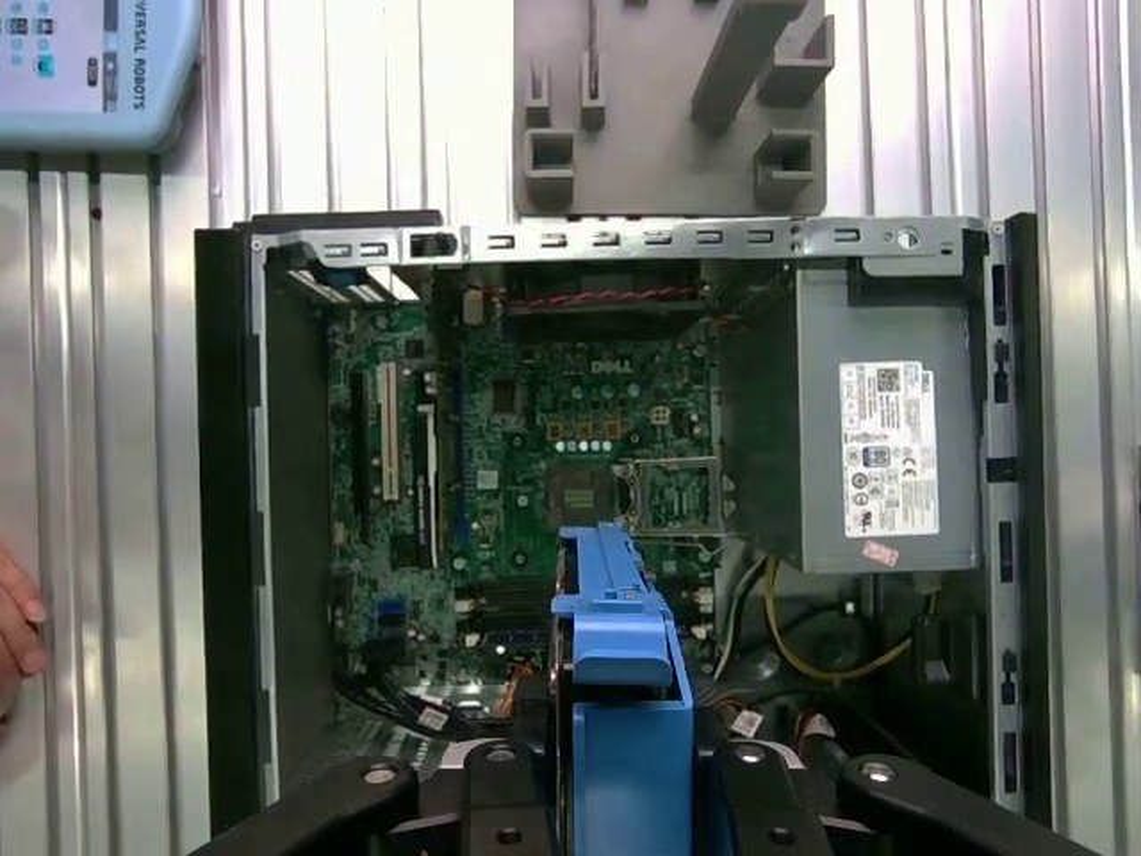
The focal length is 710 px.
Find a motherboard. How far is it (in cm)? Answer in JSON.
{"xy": [482, 441], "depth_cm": 45.3}
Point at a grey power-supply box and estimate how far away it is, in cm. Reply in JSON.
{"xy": [849, 411], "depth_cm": 31.5}
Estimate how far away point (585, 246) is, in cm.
29.7
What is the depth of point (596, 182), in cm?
46.9
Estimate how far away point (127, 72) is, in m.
0.43
